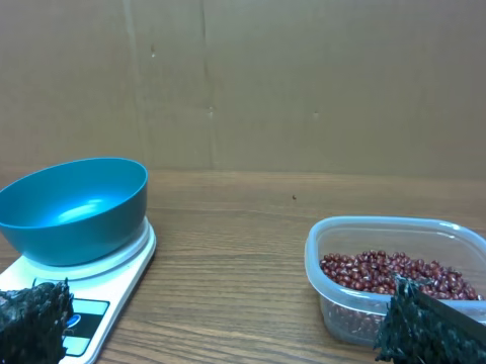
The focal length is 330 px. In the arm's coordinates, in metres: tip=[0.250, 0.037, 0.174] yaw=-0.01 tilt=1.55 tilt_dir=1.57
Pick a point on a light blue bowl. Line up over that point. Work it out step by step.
Light blue bowl: at (87, 206)
Spot straight below the gripper: below the picture
Error right in the picture ≈ -0.204 m
Error up in the picture ≈ 0.308 m
Picture right, in the arm's axes = (cos(yaw), sin(yaw)) = (cos(-0.01), sin(-0.01)) = (1.000, -0.010)
Picture up, in the arm's axes = (-sin(yaw), cos(yaw)) = (0.010, 1.000)
Move = error right × picture right + error up × picture up = -0.204 × (1.000, -0.010) + 0.308 × (0.010, 1.000) = (-0.201, 0.310) m
Goal = tip + move = (0.250, 0.037) + (-0.201, 0.310) = (0.049, 0.347) m
Distance to move = √((-0.201)² + 0.310²) = 0.369 m
Lined up already (within 0.02 m)? 0.369 ≥ 0.02, so no
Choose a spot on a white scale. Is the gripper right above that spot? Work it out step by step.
White scale: at (103, 279)
Spot straight below the gripper: below the picture
Error right in the picture ≈ -0.144 m
Error up in the picture ≈ 0.192 m
Picture right, in the arm's axes = (cos(yaw), sin(yaw)) = (cos(-0.01), sin(-0.01)) = (1.000, -0.010)
Picture up, in the arm's axes = (-sin(yaw), cos(yaw)) = (0.010, 1.000)
Move = error right × picture right + error up × picture up = -0.144 × (1.000, -0.010) + 0.192 × (0.010, 1.000) = (-0.142, 0.193) m
Goal = tip + move = (0.250, 0.037) + (-0.142, 0.193) = (0.108, 0.230) m
Distance to move = √((-0.142)² + 0.193²) = 0.240 m
Lined up (within 0.02 m)? 0.240 ≥ 0.02, so no
